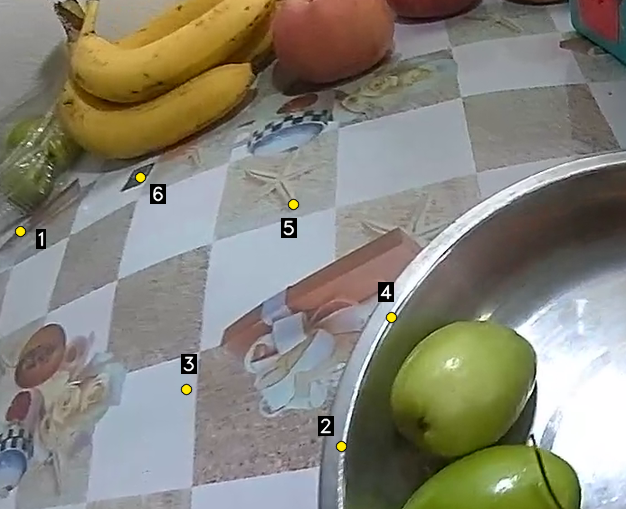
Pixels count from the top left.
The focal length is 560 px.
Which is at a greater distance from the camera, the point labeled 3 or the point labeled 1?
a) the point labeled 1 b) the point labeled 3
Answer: a) the point labeled 1
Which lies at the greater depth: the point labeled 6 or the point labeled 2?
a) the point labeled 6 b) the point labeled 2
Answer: a) the point labeled 6
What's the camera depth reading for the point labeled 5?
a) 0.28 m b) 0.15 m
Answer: a) 0.28 m
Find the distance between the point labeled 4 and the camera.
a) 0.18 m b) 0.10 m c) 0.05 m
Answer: a) 0.18 m
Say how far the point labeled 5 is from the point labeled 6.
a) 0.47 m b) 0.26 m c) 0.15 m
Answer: c) 0.15 m
